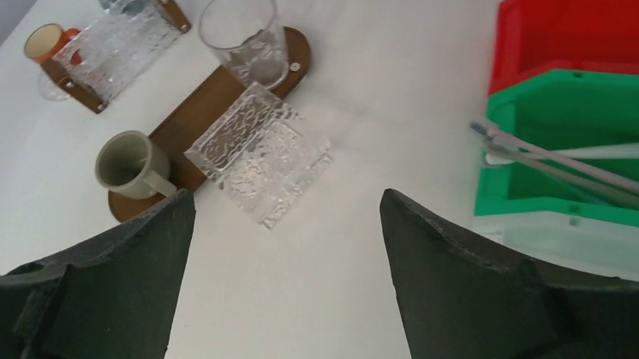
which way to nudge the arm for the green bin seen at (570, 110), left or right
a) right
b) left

a)

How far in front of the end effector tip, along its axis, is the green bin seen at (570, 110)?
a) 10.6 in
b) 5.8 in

b)

